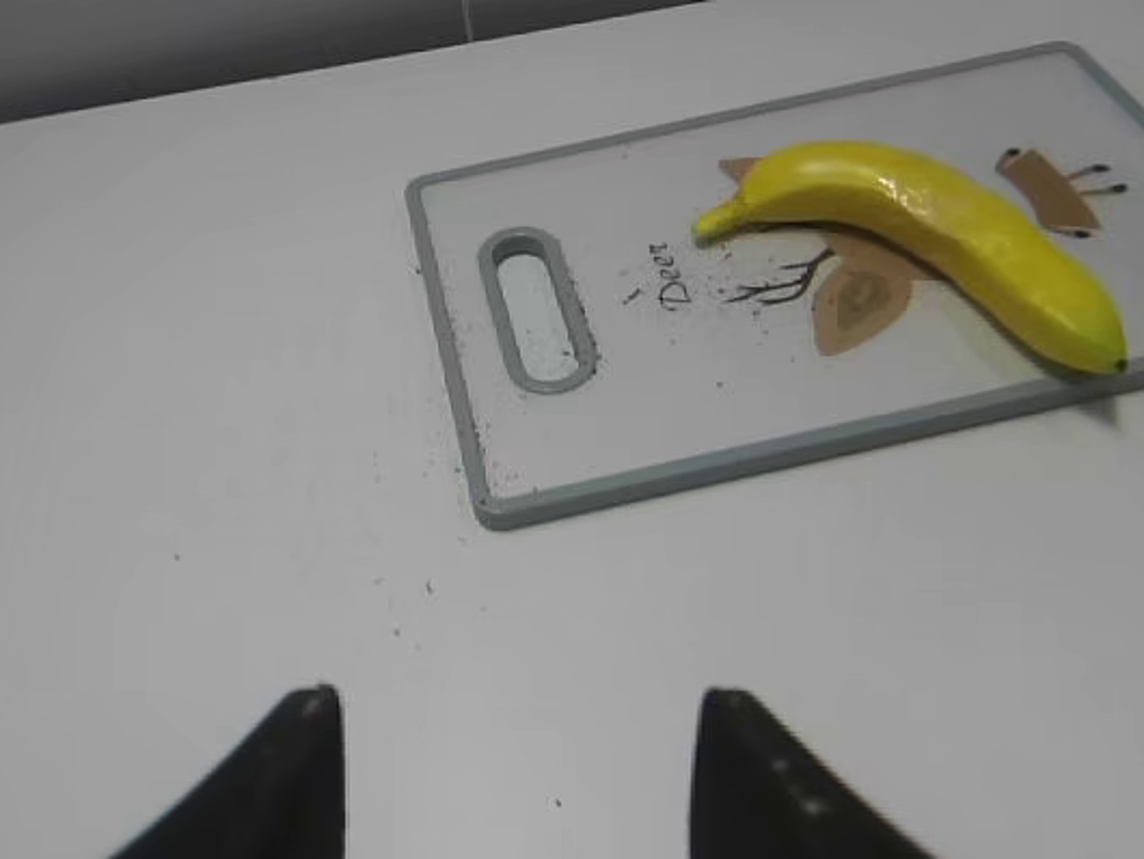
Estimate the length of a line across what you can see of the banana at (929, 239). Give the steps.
Real size ≈ 16.3 cm
Opposite edges: (742, 177), (1113, 300)
Size in the image = √((1113 − 742)² + (300 − 177)²) = 391 px
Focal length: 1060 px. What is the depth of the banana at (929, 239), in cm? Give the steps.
Depth = focal length × real size / size in the image = 1060 × 16.3 / 391 = 44.2 cm
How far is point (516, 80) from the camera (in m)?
0.600
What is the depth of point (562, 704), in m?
0.372
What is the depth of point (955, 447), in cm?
42.0
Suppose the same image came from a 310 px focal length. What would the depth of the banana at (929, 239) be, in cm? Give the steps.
Depth = focal length × real size / size in the image = 310 × 16.3 / 391 = 12.9 cm
